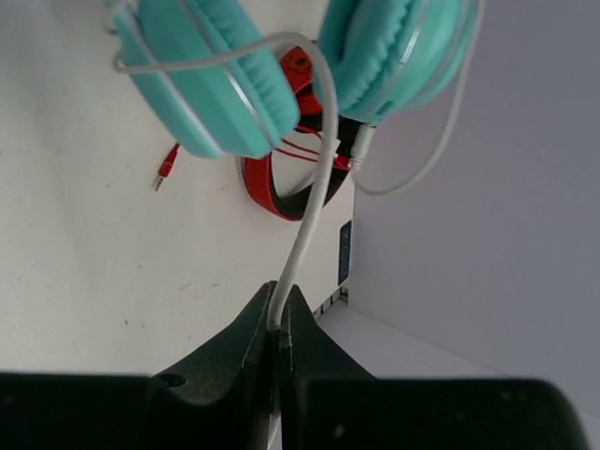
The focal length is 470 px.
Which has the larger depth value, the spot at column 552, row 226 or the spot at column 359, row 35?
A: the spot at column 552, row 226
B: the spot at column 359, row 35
A: the spot at column 552, row 226
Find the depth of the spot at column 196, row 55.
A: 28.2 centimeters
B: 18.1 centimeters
B: 18.1 centimeters
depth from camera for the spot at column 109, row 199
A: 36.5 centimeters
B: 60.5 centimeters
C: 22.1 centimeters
A: 36.5 centimeters
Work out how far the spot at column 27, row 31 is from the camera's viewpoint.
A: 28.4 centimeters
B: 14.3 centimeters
A: 28.4 centimeters
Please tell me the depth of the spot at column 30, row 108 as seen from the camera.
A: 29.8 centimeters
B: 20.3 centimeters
A: 29.8 centimeters
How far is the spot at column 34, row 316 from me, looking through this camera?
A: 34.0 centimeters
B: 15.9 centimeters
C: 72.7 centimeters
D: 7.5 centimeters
A: 34.0 centimeters
